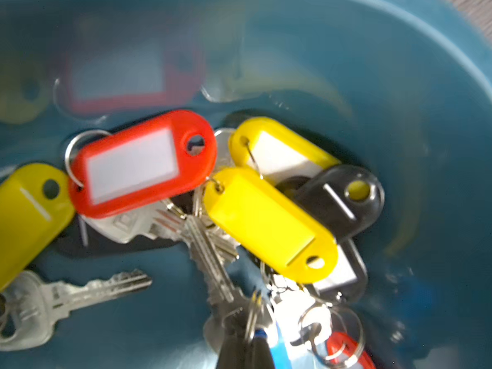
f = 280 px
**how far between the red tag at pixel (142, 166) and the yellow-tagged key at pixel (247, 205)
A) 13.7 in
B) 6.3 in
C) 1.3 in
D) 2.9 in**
C

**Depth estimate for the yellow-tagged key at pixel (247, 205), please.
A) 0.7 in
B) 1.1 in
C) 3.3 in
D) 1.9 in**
C

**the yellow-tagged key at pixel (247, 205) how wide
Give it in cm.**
1.9 cm

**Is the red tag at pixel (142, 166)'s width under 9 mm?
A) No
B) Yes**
A

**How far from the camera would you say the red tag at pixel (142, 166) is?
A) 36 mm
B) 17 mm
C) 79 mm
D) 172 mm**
C

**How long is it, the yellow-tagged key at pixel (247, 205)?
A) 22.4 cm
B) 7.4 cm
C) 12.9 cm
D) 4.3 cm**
D

